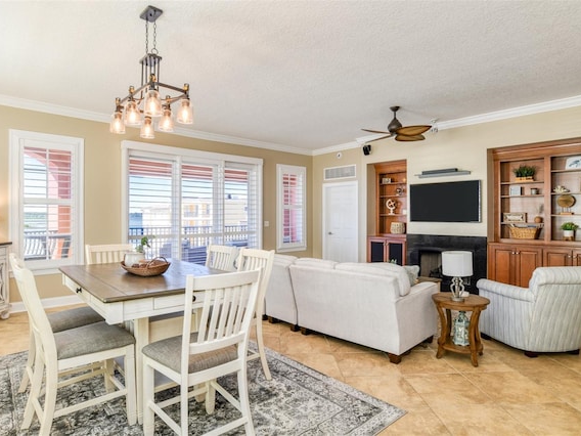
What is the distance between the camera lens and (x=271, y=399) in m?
2.51

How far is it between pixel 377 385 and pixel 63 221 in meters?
4.53

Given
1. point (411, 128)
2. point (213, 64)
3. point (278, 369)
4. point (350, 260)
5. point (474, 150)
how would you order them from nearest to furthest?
1. point (278, 369)
2. point (213, 64)
3. point (411, 128)
4. point (474, 150)
5. point (350, 260)

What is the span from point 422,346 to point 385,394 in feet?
3.68

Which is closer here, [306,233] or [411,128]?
[411,128]

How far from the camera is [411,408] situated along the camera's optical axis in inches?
94.7

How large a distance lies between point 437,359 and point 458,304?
21.7 inches

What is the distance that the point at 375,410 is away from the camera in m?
2.36

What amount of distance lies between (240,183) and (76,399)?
16.0 ft

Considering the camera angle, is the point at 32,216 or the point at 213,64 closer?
the point at 213,64

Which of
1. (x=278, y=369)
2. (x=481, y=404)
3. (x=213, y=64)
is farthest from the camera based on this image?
(x=213, y=64)

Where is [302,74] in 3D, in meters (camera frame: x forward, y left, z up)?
(3.76, -0.12, 1.51)

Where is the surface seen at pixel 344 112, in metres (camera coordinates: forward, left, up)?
(5.13, -0.77, 1.51)

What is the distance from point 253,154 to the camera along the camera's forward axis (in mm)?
7094

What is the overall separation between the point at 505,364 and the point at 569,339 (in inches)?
26.2

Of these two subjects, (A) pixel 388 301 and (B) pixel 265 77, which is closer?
(A) pixel 388 301

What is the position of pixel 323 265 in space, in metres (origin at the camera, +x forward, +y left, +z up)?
(3.49, -0.32, -0.46)

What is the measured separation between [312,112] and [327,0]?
8.68 ft

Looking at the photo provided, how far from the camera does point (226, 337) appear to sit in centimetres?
201

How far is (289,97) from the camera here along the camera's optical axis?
4.52 metres

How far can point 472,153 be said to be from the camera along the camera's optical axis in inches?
216

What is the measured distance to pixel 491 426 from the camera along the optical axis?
7.24 feet

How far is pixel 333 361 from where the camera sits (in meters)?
3.16
